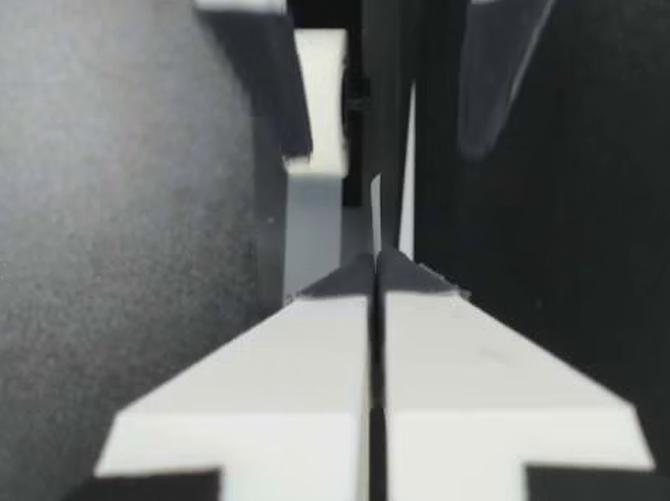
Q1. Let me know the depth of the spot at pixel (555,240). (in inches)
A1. 13.6 inches or so.

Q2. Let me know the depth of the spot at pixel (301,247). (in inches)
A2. 12.6 inches or so.

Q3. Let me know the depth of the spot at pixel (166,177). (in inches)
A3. 14.3 inches or so.

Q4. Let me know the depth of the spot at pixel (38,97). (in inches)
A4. 14.5 inches or so.

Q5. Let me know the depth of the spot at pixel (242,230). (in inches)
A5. 14.2 inches or so.

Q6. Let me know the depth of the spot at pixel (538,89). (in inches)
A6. 13.4 inches or so.

